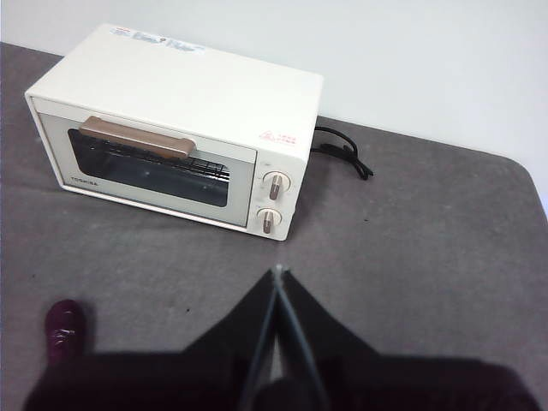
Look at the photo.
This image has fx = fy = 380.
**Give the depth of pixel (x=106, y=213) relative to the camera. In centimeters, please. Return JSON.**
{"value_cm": 62}

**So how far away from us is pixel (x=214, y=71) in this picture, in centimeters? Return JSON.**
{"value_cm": 58}

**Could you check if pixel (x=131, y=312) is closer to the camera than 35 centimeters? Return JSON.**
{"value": false}

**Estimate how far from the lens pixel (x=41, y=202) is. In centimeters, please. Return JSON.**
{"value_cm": 61}

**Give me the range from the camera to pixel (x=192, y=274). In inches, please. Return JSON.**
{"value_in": 23}

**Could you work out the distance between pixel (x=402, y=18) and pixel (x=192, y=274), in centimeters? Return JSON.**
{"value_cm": 61}

